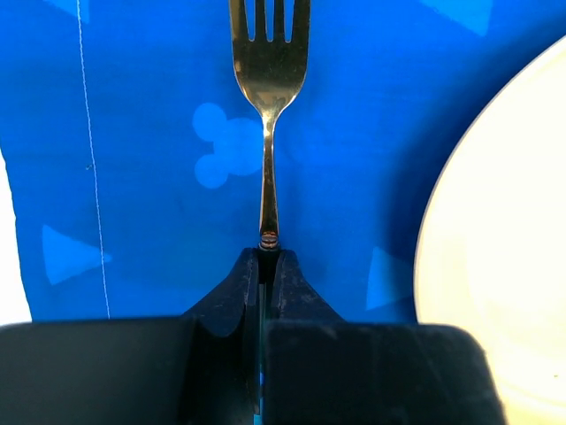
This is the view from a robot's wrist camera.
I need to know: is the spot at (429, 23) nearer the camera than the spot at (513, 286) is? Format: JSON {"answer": true}
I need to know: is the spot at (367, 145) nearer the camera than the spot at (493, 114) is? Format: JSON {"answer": false}
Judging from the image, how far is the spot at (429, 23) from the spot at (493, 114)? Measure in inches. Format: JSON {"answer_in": 1.7}
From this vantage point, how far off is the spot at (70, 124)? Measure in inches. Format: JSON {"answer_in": 6.0}
